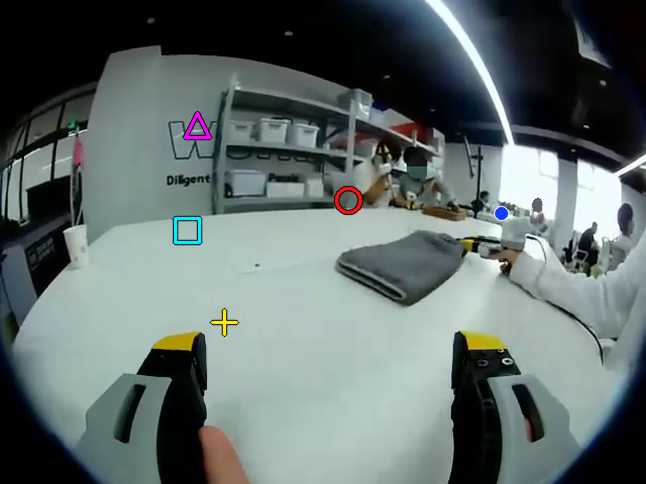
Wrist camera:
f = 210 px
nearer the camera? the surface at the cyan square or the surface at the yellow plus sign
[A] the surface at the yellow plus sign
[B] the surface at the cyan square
[A] the surface at the yellow plus sign
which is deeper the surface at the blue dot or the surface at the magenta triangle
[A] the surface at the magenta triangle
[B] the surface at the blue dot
[B] the surface at the blue dot
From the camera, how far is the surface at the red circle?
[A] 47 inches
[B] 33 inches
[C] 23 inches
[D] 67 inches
[D] 67 inches
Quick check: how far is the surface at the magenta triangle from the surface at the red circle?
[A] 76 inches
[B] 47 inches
[A] 76 inches
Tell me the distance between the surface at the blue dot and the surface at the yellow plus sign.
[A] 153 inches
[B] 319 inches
[A] 153 inches
